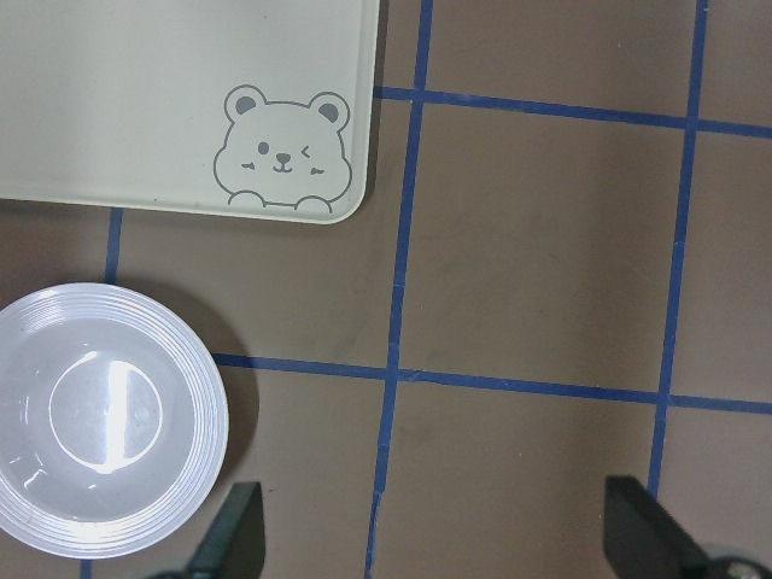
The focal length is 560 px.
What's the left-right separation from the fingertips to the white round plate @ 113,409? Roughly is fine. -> 0.25 metres left.
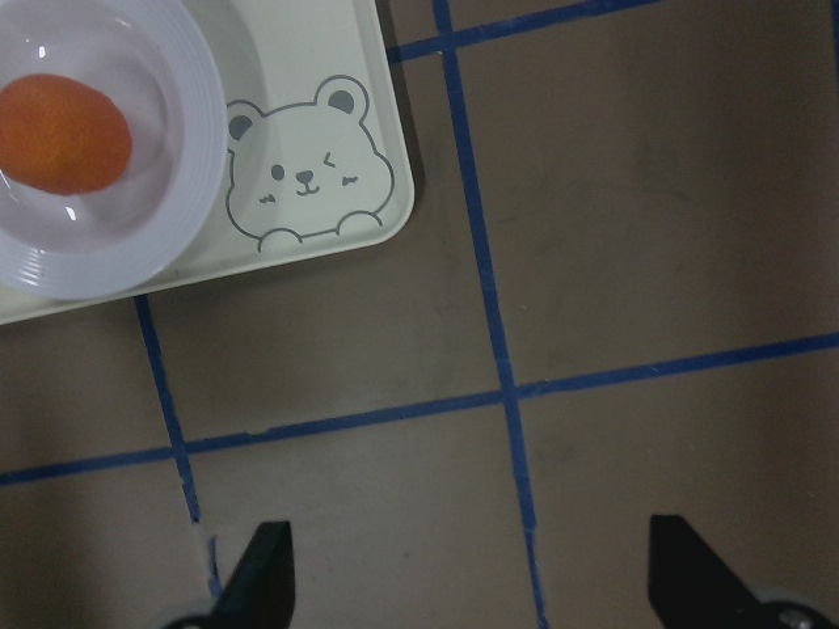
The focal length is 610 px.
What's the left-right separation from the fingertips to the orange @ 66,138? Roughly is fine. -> 0.22 metres left.
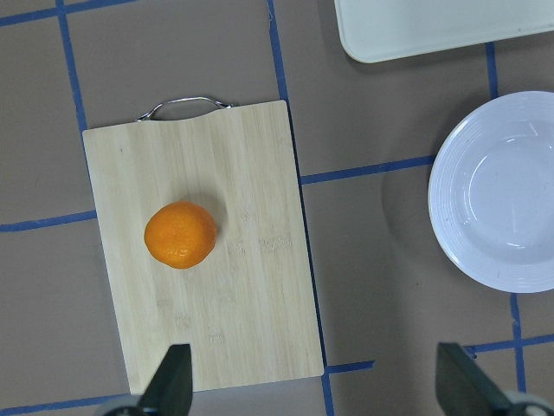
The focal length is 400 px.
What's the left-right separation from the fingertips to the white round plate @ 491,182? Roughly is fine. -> 0.23 metres right.
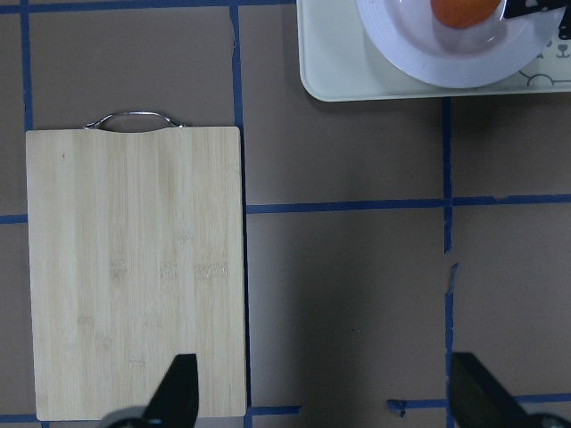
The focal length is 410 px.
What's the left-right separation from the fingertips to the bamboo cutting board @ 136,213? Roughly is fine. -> 0.19 metres left.
